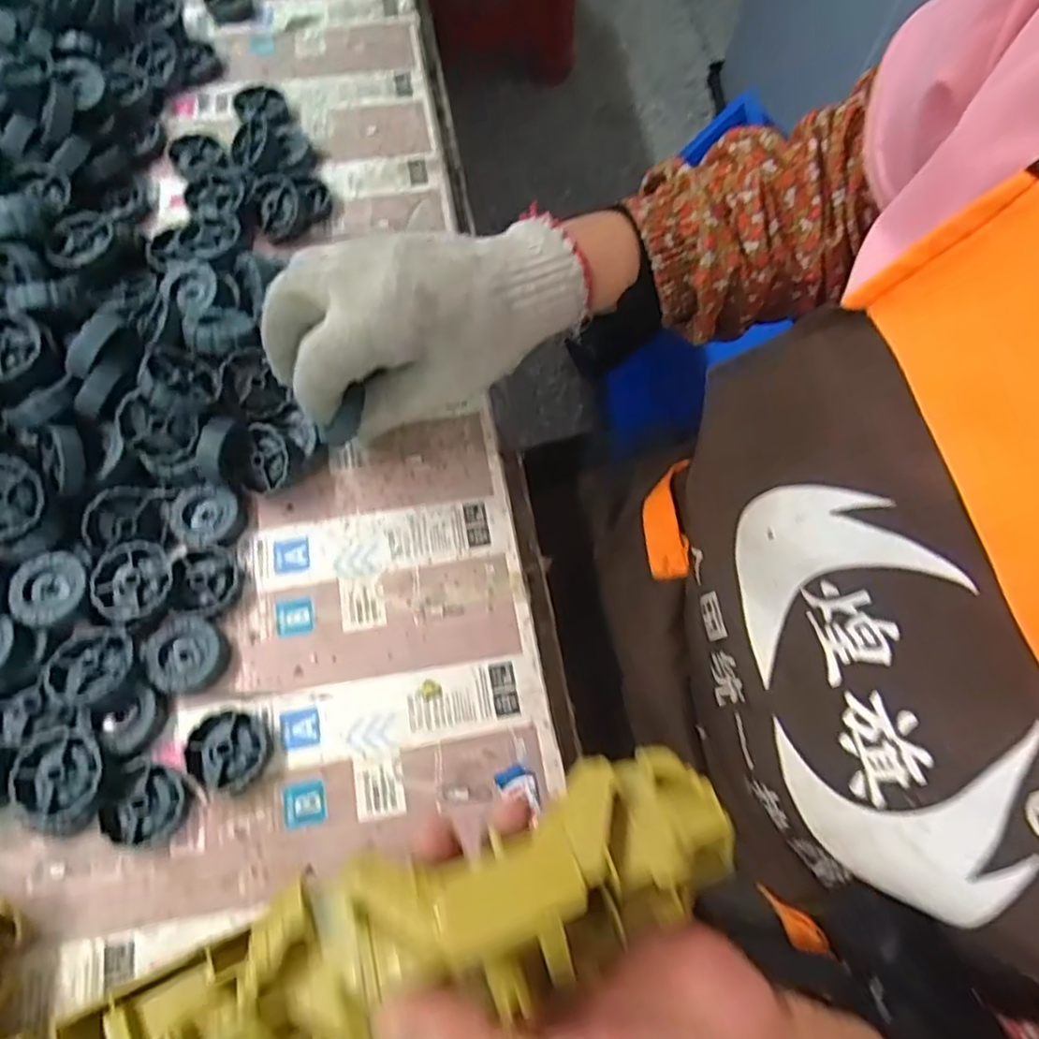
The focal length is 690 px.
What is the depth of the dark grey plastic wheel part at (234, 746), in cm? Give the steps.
Opposite edges: (183, 752), (274, 752)
Physical size ≈ 4.5 cm
Size in the image = 274 − 183 = 91 px
Depth = focal length × physical size ÷ size in the image = 690 × 4.5 ÷ 91 = 34.1 cm
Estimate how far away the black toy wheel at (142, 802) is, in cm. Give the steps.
Opposite edges: (180, 773), (116, 845)
Physical size ≈ 4.6 cm
Size in the image = √((180 − 116)² + (845 − 773)²) = 96 px
Depth = focal length × physical size ÷ size in the image = 690 × 4.6 ÷ 96 = 33.1 cm
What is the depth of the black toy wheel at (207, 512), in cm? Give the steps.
Opposite edges: (167, 515), (247, 515)
Physical size ≈ 4.5 cm
Size in the image = 247 − 167 = 80 px
Depth = focal length × physical size ÷ size in the image = 690 × 4.5 ÷ 80 = 38.8 cm
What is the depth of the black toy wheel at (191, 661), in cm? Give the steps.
Opposite edges: (139, 656), (231, 656)
Physical size ≈ 4.7 cm
Size in the image = 231 − 139 = 92 px
Depth = focal length × physical size ÷ size in the image = 690 × 4.7 ÷ 92 = 35.2 cm
